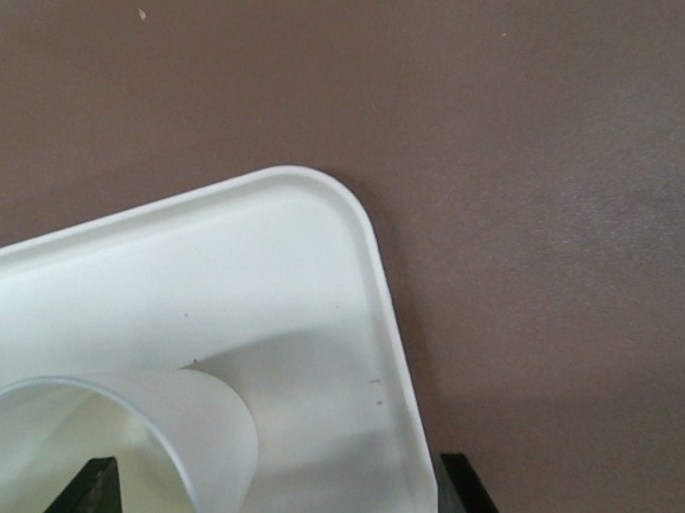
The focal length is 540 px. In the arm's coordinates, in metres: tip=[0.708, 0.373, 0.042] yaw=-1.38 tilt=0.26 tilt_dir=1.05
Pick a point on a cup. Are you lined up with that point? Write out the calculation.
Cup: pixel (176, 430)
Spot straight below the gripper: (306, 432)
Error right in the picture ≈ -0.020 m
Error up in the picture ≈ 0.016 m
Picture right, in the arm's axes = (cos(yaw), sin(yaw)) = (cos(-1.38), sin(-1.38)) = (0.190, -0.982)
Picture up, in the arm's axes = (-sin(yaw), cos(yaw)) = (0.982, 0.190)
Move = error right × picture right + error up × picture up = -0.020 × (0.190, -0.982) + 0.016 × (0.982, 0.190) = (0.012, 0.023) m
New position = tip + move = (0.708, 0.373) + (0.012, 0.023) = (0.720, 0.396) m
Distance to move = √(0.012² + 0.023²) = 0.026 m
Lined up (within 0.02 m)? 0.026 ≥ 0.02, so no
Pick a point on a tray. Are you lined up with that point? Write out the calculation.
Tray: pixel (247, 279)
Spot straight below the gripper: (306, 432)
Error right in the picture ≈ -0.022 m
Error up in the picture ≈ 0.058 m
Picture right, in the arm's axes = (cos(yaw), sin(yaw)) = (cos(-1.38), sin(-1.38)) = (0.190, -0.982)
Picture up, in the arm's axes = (-sin(yaw), cos(yaw)) = (0.982, 0.190)
Move = error right × picture right + error up × picture up = -0.022 × (0.190, -0.982) + 0.058 × (0.982, 0.190) = (0.053, 0.033) m
New position = tip + move = (0.708, 0.373) + (0.053, 0.033) = (0.761, 0.406) m
Distance to move = √(0.053² + 0.033²) = 0.062 m
Lined up (within 0.02 m)? 0.062 ≥ 0.02, so no
